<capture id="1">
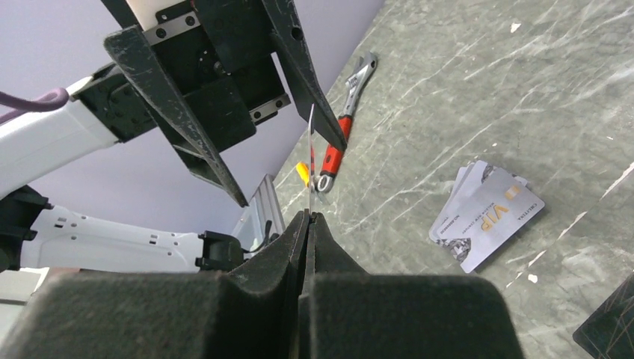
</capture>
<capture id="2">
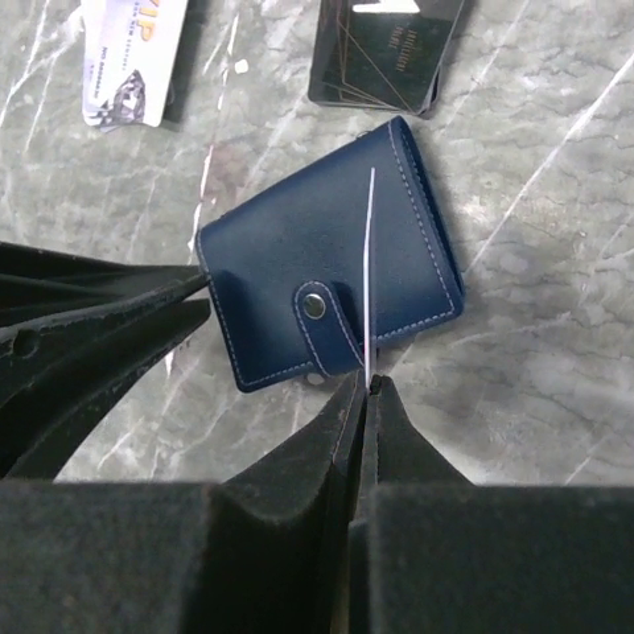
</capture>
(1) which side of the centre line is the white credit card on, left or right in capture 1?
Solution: right
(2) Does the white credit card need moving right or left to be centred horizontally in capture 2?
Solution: right
